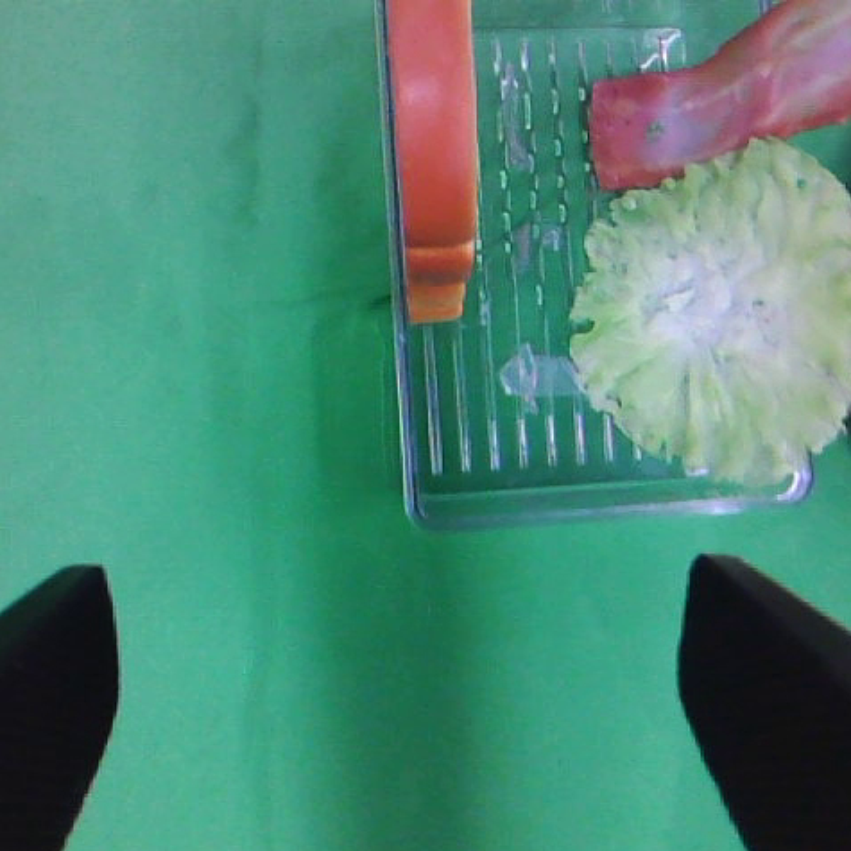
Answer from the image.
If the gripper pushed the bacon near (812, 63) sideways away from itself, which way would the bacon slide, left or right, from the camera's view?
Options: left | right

right

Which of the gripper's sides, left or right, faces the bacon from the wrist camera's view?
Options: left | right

right

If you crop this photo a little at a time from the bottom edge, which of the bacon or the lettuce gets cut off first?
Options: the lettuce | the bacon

the lettuce

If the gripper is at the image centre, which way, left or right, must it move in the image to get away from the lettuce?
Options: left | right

left

